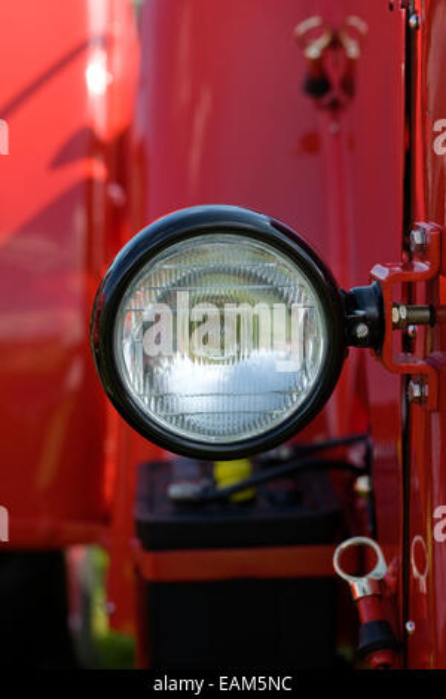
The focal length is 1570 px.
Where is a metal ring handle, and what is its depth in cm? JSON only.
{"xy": [372, 573], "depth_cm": 113.9}
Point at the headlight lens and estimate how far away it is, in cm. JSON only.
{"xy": [217, 333], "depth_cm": 101.9}
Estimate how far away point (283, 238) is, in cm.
99.4
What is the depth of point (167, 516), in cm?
126.7
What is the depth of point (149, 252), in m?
0.998
